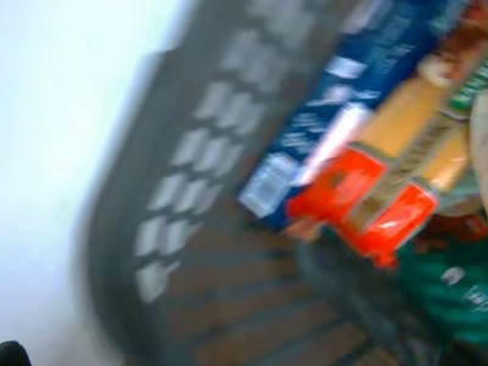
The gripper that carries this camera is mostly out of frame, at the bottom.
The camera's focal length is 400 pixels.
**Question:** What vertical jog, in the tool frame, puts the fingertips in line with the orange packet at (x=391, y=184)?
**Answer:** down: 2.4 centimeters

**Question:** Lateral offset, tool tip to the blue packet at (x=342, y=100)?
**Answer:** right: 7.6 centimeters

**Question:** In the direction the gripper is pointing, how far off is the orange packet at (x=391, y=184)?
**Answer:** around 18.3 centimeters

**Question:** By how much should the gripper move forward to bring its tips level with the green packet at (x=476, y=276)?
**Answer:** around 17.5 centimeters

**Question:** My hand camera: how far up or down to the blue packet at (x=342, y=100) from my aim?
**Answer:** up: 2.1 centimeters

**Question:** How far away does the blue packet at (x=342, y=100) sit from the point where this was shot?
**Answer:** around 31.0 centimeters

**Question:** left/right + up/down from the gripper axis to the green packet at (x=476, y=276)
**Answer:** right: 17.2 centimeters, then down: 9.4 centimeters

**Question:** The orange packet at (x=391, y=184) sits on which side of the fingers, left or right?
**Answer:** right

